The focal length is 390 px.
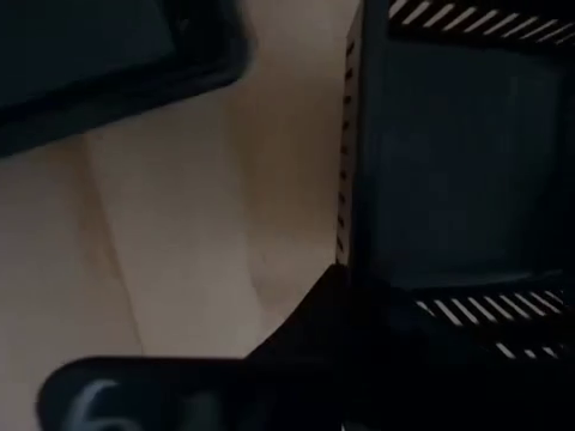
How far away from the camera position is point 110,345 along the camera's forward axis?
0.151 meters

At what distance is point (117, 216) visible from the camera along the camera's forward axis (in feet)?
0.467

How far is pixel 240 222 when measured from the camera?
0.152 m

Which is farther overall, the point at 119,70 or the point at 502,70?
the point at 502,70

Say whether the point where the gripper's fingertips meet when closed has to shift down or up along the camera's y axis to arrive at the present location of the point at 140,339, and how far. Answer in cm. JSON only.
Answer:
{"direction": "down", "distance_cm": 2.8}

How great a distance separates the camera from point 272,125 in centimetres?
14.6

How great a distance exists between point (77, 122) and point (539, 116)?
0.596ft

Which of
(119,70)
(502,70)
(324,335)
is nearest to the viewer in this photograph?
(324,335)

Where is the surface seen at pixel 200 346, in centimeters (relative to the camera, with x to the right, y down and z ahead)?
(-3.5, 5.3, 15.9)

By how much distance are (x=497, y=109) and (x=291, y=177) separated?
0.093m

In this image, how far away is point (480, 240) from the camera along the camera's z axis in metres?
0.167

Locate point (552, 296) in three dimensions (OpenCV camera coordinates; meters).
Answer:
(0.121, 0.037, 0.167)

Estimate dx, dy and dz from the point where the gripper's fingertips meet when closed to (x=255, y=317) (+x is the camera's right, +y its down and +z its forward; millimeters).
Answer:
(-31, 22, 53)

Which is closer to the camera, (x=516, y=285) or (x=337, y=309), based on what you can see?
(x=337, y=309)

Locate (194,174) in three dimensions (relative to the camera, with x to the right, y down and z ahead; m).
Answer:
(-0.034, -0.015, 0.144)

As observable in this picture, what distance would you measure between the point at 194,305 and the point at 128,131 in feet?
0.227

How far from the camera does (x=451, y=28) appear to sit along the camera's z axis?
0.141m

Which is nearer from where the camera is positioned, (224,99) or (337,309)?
(337,309)

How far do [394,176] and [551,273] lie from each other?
94 mm

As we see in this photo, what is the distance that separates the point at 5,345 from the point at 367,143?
14.4 cm

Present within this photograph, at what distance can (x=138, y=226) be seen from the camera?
5.69 inches

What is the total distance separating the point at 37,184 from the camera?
135mm

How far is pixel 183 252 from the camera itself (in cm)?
15.0

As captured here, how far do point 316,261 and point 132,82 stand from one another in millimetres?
94

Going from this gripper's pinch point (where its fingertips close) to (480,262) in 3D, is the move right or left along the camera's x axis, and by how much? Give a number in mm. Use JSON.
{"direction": "right", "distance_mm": 69}

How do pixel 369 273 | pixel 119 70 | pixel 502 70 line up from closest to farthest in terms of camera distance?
pixel 369 273 → pixel 119 70 → pixel 502 70

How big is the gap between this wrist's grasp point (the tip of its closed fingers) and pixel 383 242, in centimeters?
5.8
